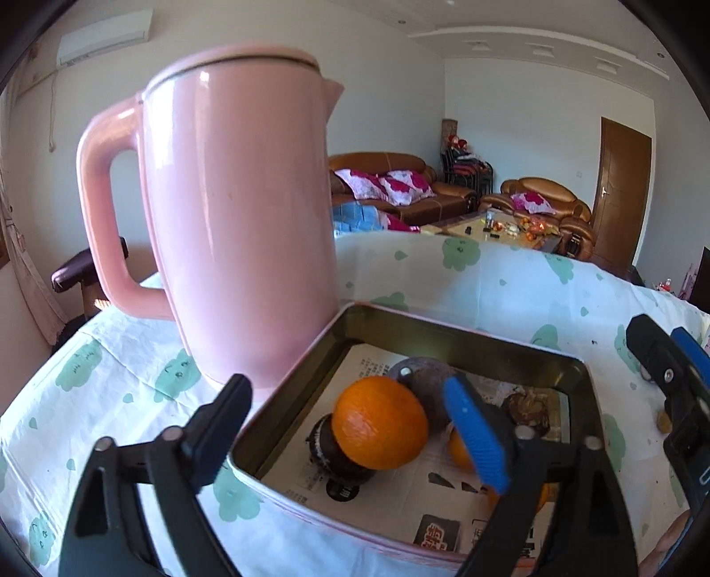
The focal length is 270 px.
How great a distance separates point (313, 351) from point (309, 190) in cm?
9.9

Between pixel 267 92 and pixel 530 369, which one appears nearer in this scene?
pixel 267 92

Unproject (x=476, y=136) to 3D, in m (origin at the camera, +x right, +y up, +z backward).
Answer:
(2.044, 2.625, -3.334)

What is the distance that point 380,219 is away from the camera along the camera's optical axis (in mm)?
1432

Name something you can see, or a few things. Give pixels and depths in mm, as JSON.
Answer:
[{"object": "dark muffin", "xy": [329, 448], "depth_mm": 124}, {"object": "purplish round fruit", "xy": [425, 381], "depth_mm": 142}, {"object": "pink-walled metal tin", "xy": [467, 335], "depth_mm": 183}, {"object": "round orange", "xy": [379, 420], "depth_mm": 103}, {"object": "tall pink kettle", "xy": [239, 214], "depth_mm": 128}]

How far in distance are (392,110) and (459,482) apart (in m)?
3.741

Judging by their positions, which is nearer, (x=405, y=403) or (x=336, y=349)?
(x=405, y=403)

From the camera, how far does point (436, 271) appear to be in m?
0.274

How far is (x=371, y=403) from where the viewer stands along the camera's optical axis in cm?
10.8

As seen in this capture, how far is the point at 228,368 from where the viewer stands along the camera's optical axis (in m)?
0.175

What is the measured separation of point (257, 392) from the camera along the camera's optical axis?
0.185 m

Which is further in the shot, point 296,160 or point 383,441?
point 296,160

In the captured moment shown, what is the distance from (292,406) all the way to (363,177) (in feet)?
7.650

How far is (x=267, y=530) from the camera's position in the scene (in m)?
0.106

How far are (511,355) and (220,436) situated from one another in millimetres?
193

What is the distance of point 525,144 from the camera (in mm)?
2836

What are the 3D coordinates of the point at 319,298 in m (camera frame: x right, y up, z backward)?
(-0.019, 0.003, -0.186)

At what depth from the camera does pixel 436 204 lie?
2504mm
